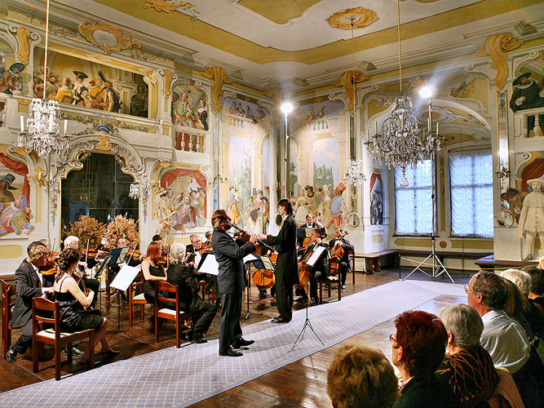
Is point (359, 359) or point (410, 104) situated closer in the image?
point (359, 359)

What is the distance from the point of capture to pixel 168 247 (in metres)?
6.97

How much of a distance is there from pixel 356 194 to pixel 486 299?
381 inches

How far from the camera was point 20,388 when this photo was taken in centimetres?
369

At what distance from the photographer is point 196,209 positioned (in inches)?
425

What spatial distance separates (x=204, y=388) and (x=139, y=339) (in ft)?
6.48

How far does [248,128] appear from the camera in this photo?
12576 millimetres

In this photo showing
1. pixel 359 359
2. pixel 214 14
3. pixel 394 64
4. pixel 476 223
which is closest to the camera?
pixel 359 359

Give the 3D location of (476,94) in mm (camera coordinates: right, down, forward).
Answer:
(5200, -2790, 10236)

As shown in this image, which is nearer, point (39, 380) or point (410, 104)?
point (39, 380)

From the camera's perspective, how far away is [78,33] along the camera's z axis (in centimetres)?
849

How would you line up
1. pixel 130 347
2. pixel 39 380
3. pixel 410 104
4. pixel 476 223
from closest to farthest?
pixel 39 380, pixel 130 347, pixel 410 104, pixel 476 223

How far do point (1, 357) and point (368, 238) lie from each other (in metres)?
9.96

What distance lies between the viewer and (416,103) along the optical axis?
1134cm

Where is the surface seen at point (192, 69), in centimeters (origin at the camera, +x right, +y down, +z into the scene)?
(-220, -372, 1090)

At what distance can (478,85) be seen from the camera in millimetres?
10214

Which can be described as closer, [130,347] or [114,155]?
[130,347]

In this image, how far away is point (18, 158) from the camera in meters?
7.55

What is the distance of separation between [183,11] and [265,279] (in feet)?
19.8

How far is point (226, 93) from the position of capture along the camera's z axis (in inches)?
466

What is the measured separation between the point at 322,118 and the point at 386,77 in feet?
7.56

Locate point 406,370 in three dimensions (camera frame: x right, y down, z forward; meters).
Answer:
(0.57, 0.71, 1.71)

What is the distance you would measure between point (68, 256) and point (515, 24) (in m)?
10.4
